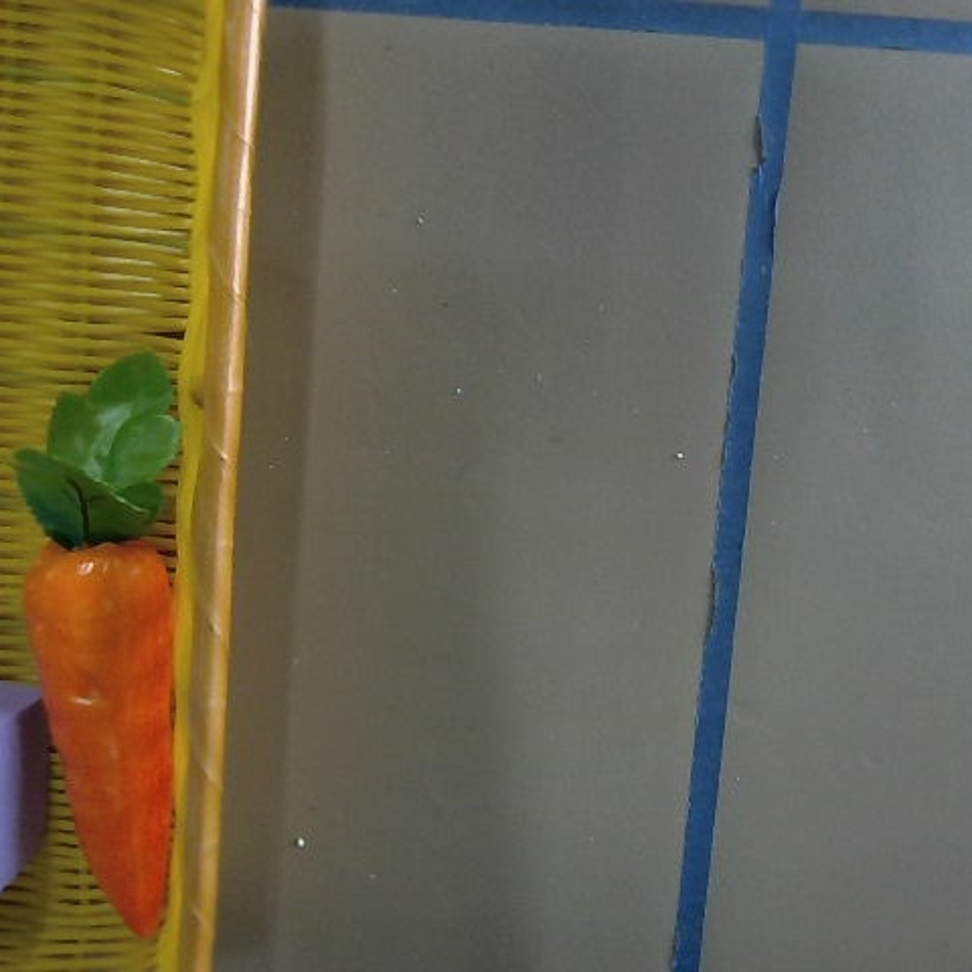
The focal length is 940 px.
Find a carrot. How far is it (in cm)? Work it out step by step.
Location: (98, 592)
Edges: (89, 864), (98, 376)
Size in pixels = √((98 − 89)² + (864 − 376)²) = 488 px
True size ≈ 16.0 cm
Distance from the camera = focal length × true size / size in pixels = 940 × 16.0 / 488 = 30.8 cm
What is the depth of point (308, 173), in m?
0.31
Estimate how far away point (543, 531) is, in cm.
32.0
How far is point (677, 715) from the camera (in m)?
0.33
